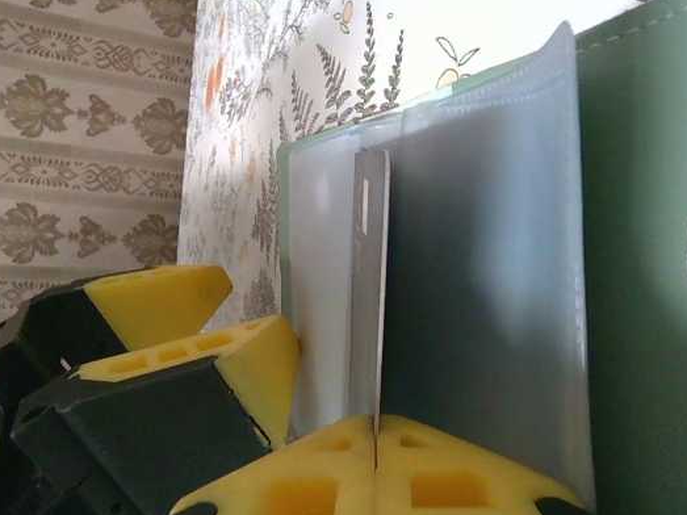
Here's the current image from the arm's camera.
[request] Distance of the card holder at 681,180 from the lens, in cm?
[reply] The distance between the lens and the card holder at 681,180 is 6.0 cm.
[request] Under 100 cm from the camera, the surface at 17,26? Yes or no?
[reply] Yes
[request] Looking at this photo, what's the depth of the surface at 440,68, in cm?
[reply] The surface at 440,68 is at a depth of 11.6 cm.
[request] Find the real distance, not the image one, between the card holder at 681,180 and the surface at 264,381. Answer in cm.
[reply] The surface at 264,381 lies at a distance from the card holder at 681,180 of about 11.8 cm.
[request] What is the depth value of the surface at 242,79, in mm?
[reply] The surface at 242,79 sits 315 mm from the camera.
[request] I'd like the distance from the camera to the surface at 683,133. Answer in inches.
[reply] The surface at 683,133 appears at a camera distance of 2.4 in.
